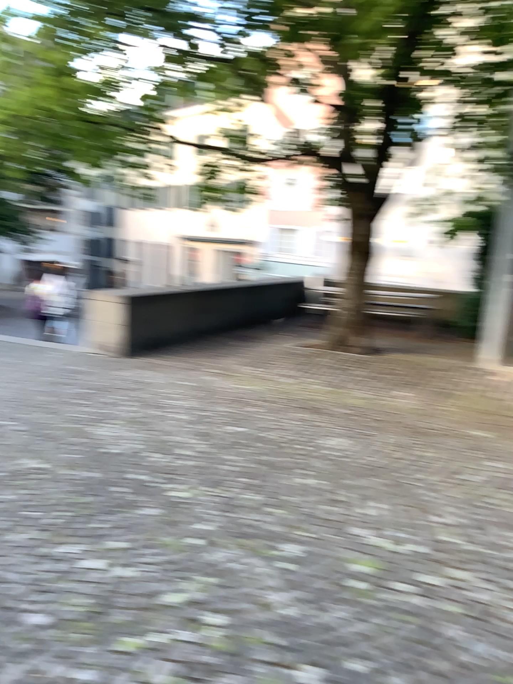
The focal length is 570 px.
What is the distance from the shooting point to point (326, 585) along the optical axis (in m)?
2.26

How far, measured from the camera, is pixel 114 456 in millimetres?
3777

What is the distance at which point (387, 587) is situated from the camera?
2246 mm

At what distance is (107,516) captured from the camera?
287 cm

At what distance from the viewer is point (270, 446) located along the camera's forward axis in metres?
4.07

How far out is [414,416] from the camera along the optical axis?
4922 mm

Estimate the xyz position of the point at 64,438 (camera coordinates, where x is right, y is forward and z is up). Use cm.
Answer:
(-140, 415, -76)

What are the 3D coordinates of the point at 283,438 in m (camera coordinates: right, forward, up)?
(0.21, 4.26, -0.78)

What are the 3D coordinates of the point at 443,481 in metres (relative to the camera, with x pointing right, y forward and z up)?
(1.14, 3.44, -0.89)

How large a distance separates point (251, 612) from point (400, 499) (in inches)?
52.8

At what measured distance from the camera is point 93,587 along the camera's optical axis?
7.25 feet

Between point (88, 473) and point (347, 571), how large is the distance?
1794 millimetres

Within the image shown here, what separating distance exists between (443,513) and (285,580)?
3.60ft

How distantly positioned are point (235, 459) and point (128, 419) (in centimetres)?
131

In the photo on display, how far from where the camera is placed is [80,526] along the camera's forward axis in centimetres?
274

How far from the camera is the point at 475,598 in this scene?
219cm

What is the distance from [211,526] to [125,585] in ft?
2.03
